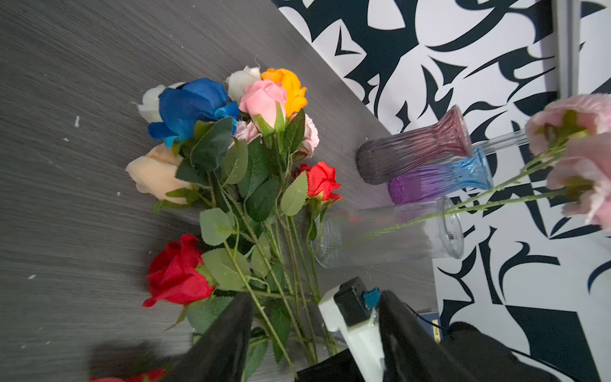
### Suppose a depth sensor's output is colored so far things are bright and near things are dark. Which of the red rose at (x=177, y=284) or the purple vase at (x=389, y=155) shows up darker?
The red rose

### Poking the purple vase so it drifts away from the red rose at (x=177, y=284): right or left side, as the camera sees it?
Left

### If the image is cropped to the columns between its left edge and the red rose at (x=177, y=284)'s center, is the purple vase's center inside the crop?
No

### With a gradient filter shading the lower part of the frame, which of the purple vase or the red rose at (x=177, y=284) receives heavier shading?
The red rose

